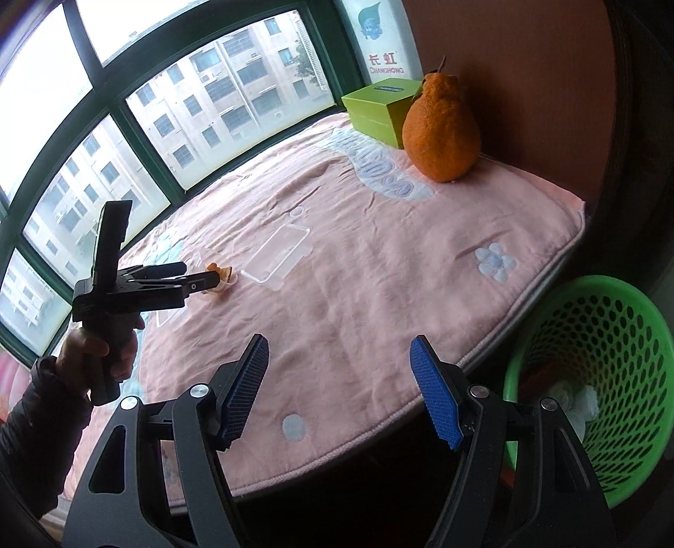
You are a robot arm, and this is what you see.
* **the surface at (428, 392) depth (from camera):** 3.6 in
* **the surface at (316, 56) depth (from camera):** 23.6 in
* **range to the surface at (182, 206):** 25.2 in
* **camera range gap the surface at (254, 428) over the surface at (232, 391):** 4.7 in
